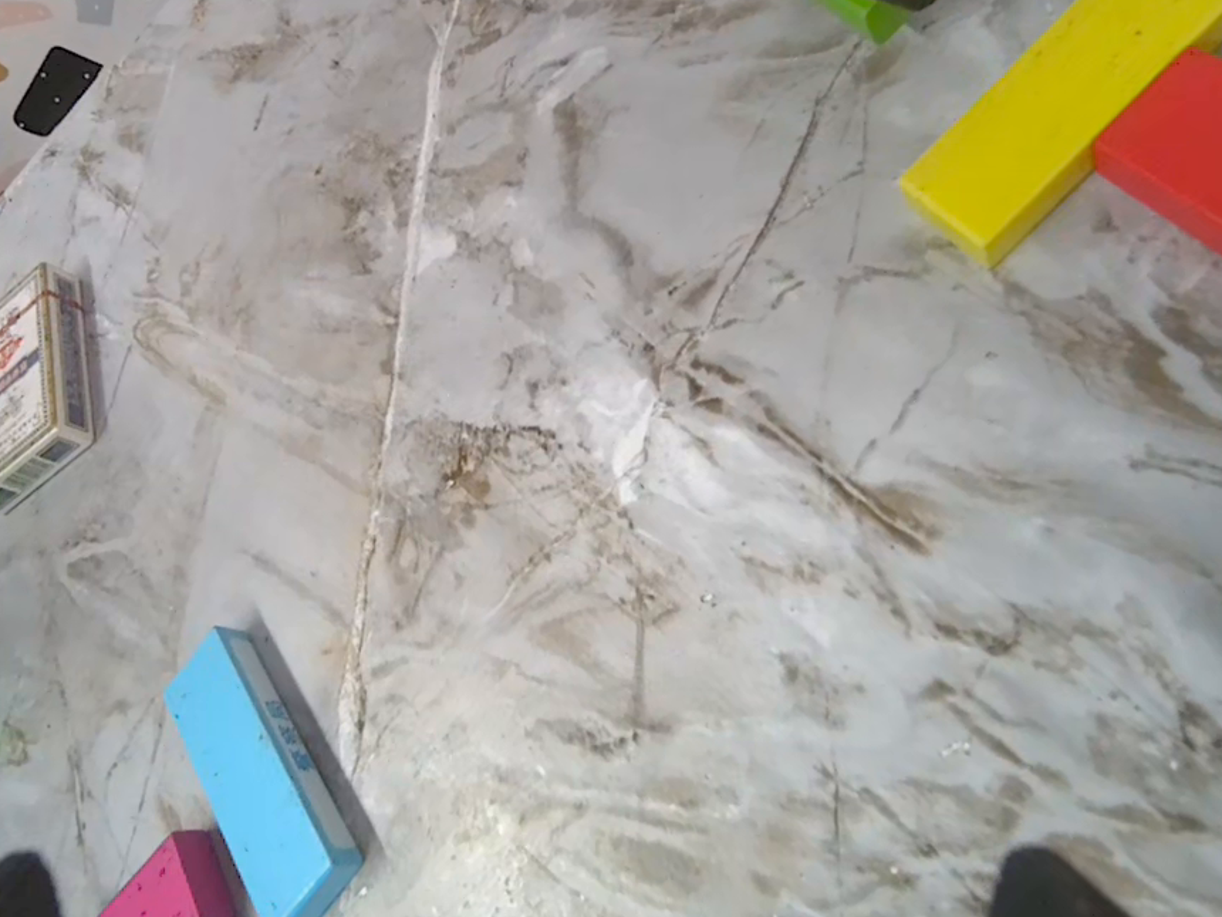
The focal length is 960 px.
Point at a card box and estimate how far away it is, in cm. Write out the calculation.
Position in the image: (26, 384)
Edge pixels: (26, 275), (33, 492)
Span in the image = √((33 − 26)² + (492 − 275)²) = 217 px
True span ≈ 9.4 cm
Distance from the camera = focal length × true span / span in the image = 960 × 9.4 / 217 = 41.6 cm
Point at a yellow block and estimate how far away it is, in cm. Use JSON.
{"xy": [1091, 77], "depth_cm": 22.7}
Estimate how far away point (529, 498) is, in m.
0.285
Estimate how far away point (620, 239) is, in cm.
29.8
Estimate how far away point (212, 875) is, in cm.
29.2
